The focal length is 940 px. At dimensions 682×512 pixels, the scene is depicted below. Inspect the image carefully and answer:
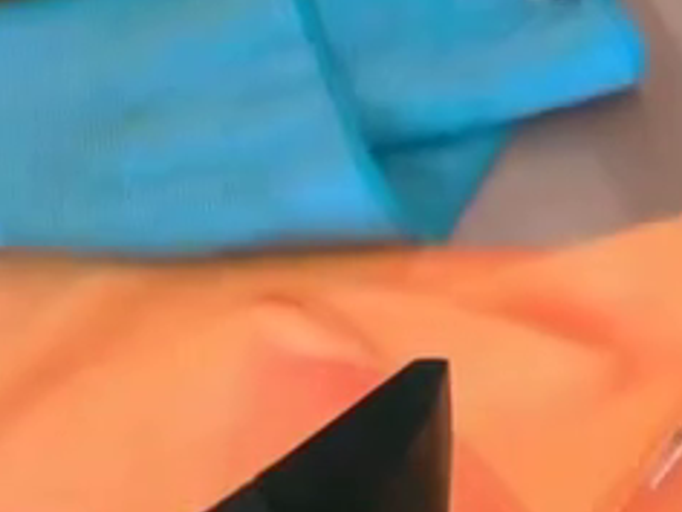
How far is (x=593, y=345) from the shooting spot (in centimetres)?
25.0

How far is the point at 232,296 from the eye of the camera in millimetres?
292

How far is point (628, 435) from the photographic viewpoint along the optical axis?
0.235m

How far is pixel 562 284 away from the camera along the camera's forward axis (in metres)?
0.262

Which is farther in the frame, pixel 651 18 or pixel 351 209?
pixel 651 18

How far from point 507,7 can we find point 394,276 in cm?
12.1

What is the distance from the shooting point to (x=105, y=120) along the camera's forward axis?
1.077 ft

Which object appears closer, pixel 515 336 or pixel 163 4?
pixel 515 336

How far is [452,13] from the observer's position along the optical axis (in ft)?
1.132

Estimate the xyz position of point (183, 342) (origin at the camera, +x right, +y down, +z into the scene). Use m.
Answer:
(-0.040, 0.023, 0.263)

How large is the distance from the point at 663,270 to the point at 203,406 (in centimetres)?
12.9

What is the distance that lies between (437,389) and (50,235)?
8.91 inches

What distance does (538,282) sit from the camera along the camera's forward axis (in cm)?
26.5

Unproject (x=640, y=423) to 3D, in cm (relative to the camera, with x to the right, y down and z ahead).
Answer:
(7.7, 4.4, 23.6)

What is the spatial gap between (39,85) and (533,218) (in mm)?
174

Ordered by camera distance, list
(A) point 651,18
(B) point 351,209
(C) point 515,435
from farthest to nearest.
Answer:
(A) point 651,18, (B) point 351,209, (C) point 515,435

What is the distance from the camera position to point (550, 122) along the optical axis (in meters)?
0.323

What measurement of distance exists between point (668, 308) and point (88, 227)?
0.559 feet

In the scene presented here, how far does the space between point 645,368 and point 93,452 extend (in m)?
0.142

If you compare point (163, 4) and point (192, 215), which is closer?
point (192, 215)

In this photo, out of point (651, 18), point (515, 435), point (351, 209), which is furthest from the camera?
point (651, 18)

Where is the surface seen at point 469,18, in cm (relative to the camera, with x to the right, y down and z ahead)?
(4.7, -8.6, 34.1)

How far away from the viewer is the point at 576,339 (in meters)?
0.252
